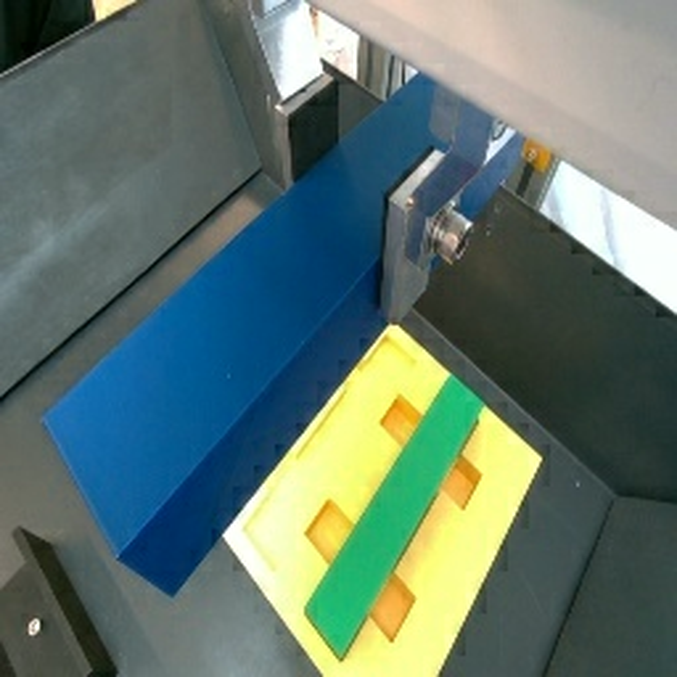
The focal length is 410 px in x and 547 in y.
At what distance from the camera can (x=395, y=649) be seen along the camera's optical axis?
0.313 m

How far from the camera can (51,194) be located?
468 millimetres

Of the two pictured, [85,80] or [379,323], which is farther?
[85,80]

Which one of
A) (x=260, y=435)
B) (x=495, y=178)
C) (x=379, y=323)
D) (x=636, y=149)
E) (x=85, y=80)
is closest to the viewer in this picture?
(x=636, y=149)

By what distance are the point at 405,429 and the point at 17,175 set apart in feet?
1.542

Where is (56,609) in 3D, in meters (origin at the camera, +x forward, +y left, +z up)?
(0.327, 0.219, -0.163)

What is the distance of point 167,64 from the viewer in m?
0.526

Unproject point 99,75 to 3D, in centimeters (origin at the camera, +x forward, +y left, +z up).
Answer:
(48.9, 27.8, 23.6)

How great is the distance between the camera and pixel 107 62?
1.618 ft

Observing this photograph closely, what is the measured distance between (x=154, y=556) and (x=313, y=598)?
0.223 metres

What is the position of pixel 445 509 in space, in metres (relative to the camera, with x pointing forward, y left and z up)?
(0.357, -0.099, -0.111)

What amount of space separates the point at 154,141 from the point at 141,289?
5.64 inches

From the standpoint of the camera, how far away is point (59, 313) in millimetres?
474

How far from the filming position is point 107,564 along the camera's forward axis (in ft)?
1.266

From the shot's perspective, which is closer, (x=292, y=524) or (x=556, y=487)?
(x=292, y=524)

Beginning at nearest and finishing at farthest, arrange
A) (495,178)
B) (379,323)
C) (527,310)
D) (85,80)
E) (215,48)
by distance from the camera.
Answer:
(379,323) < (495,178) < (527,310) < (85,80) < (215,48)

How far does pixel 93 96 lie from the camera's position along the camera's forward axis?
48.8cm

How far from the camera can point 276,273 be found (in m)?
0.132

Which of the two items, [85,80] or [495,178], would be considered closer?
[495,178]

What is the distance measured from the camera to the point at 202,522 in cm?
11.9

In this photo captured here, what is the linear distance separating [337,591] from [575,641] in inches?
8.15

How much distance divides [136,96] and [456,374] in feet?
1.525

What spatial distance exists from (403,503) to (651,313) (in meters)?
0.222
